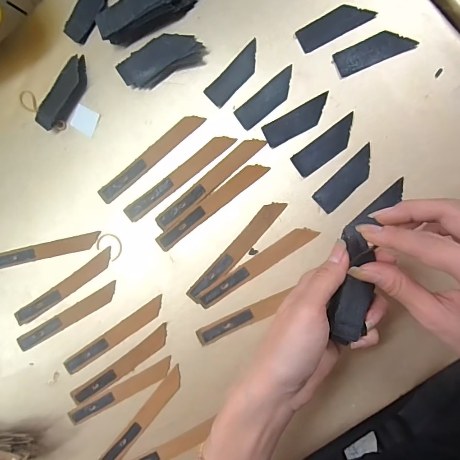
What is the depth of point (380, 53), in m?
0.311
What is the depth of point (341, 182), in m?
0.319
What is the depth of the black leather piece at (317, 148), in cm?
32.3
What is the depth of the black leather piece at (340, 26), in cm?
31.9
